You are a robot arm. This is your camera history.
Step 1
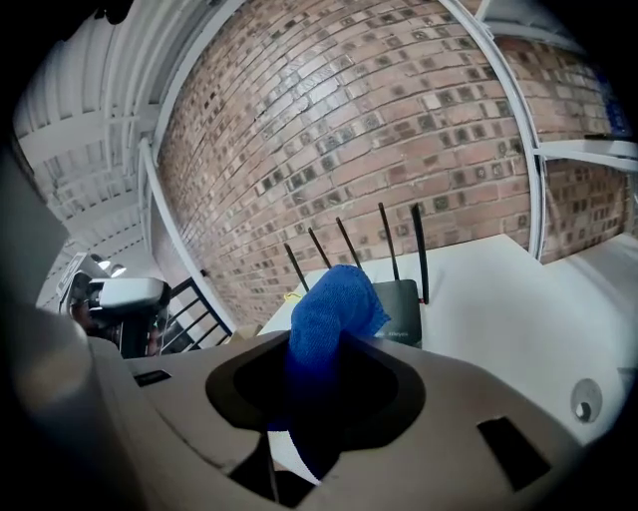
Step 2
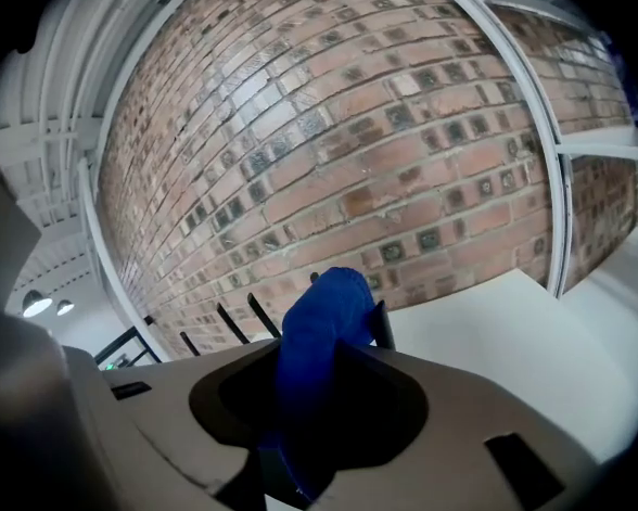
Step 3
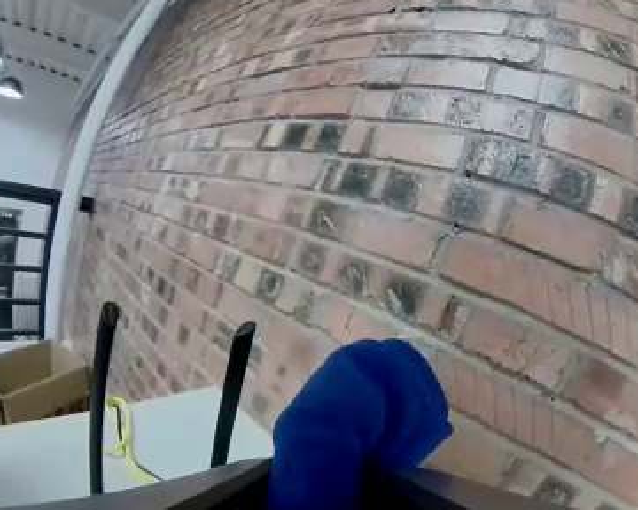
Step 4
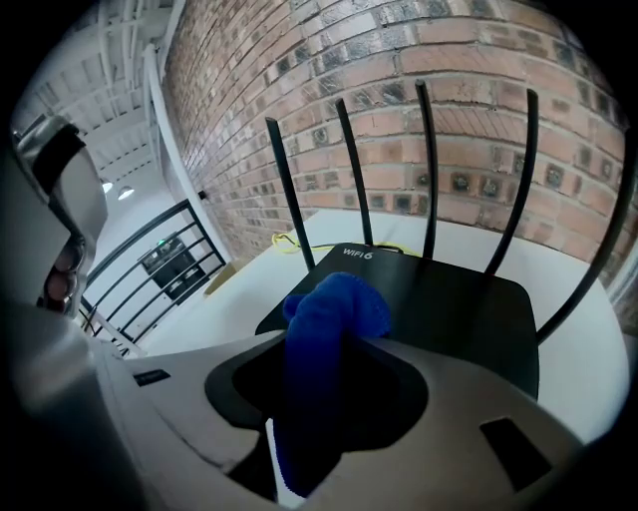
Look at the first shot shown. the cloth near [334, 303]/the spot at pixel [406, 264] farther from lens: the spot at pixel [406, 264]
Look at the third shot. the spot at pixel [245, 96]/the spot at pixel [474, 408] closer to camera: the spot at pixel [474, 408]
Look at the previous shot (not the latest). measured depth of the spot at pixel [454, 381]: 10 inches
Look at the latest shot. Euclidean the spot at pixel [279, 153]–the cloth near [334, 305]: 6 inches
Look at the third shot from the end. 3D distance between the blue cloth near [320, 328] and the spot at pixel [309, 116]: 15 inches
